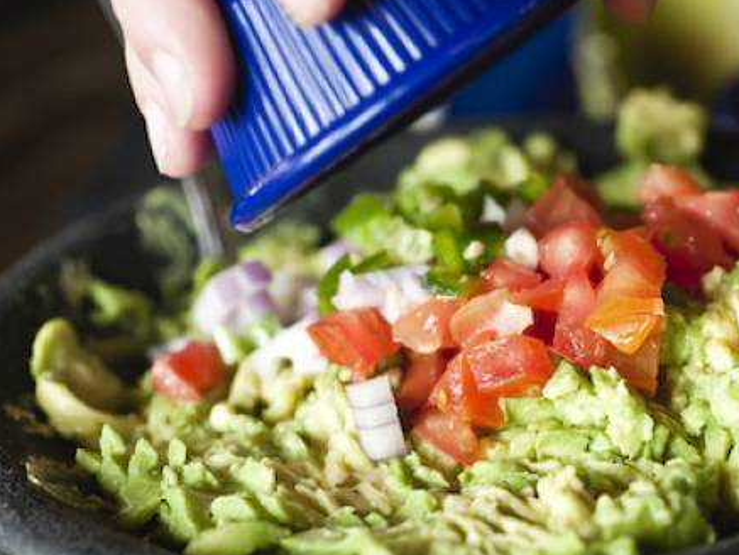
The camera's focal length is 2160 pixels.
the depth at the avocado chunk at x=75, y=384 (inches)? Roughly is fine. Tell me briefly. Estimated at 18 in.
Let me know the depth of the chopped white onion at x=383, y=290. (in inches) Roughly is fine. Answer in a sentence. That's 17 in.
the depth at the mashed avocado at x=550, y=437 (inches)? Roughly is fine. Tell me briefly. 16 in from the camera.
